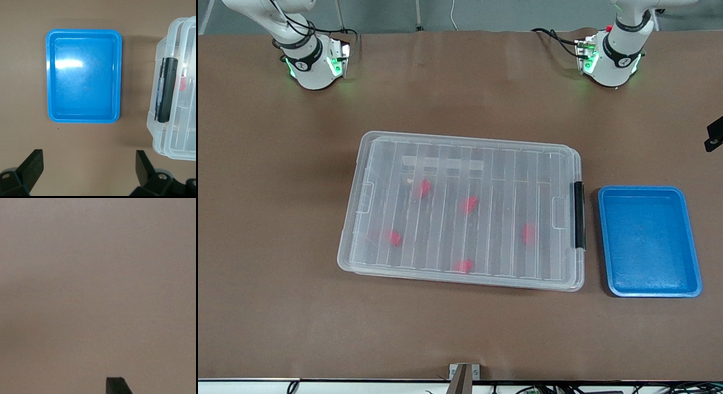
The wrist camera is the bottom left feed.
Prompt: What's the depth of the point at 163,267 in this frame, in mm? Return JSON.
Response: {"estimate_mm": 655}

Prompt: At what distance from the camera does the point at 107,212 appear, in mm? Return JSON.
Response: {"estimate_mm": 617}

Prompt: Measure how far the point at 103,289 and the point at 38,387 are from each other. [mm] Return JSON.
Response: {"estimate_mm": 221}

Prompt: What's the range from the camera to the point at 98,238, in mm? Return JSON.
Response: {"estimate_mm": 623}

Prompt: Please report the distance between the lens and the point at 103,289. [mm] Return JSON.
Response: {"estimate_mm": 644}

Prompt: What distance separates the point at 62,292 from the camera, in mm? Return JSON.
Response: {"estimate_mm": 632}

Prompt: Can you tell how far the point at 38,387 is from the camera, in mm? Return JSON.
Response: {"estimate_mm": 662}

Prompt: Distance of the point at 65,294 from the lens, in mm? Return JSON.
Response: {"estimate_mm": 634}

